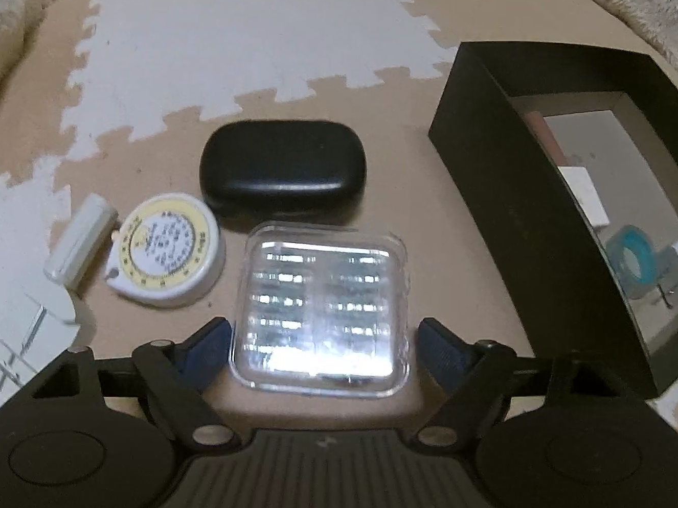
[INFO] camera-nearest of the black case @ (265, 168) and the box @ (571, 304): the box
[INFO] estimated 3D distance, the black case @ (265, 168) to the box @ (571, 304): 0.15 metres
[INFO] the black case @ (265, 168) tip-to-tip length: 0.08 metres
